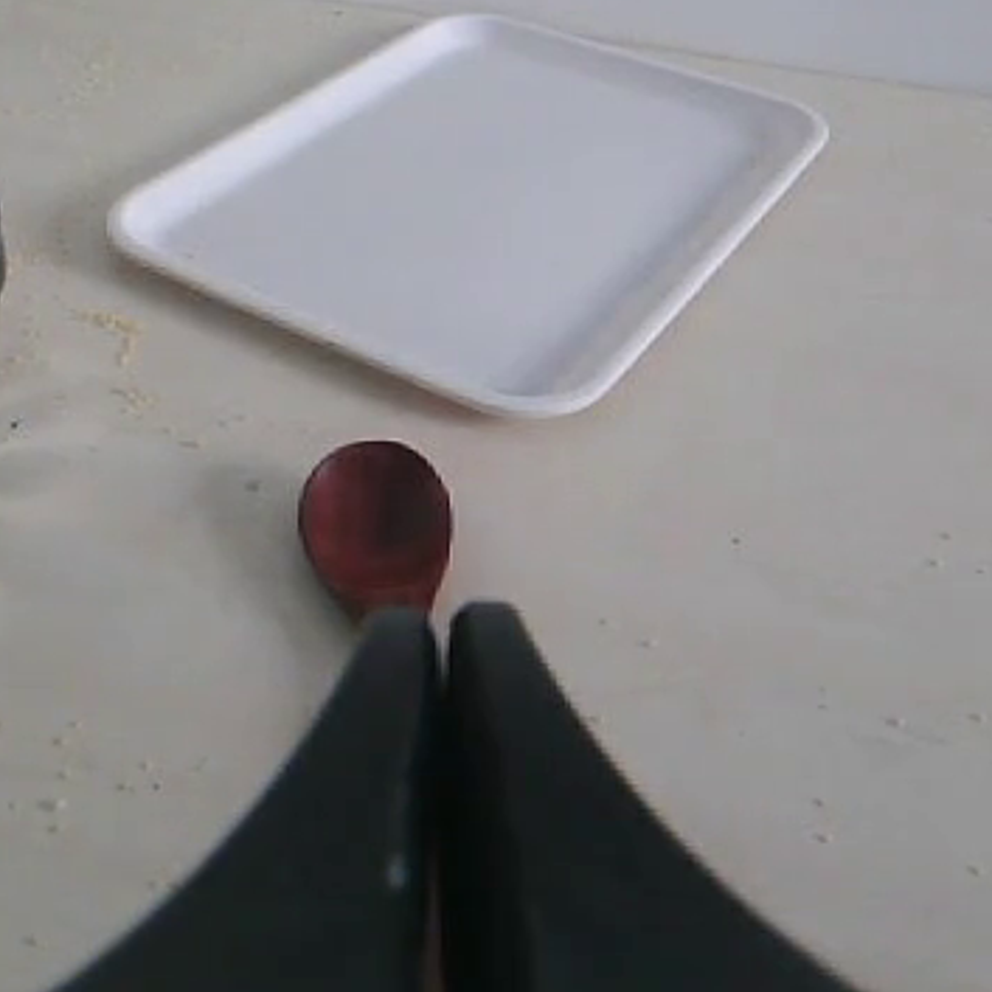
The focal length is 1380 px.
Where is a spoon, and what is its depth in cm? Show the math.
Pixel: (375, 512)
Opposite edges: (299, 532), (451, 532)
Size in pixels = 451 - 299 = 152 px
Real size ~ 4.1 cm
Distance = focal length * real size / size in pixels = 1380 * 4.1 / 152 = 37.2 cm
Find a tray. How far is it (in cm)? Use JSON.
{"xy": [493, 209], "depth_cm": 53.5}
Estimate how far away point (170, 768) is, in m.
0.319
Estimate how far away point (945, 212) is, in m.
0.560
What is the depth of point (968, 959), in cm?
29.4
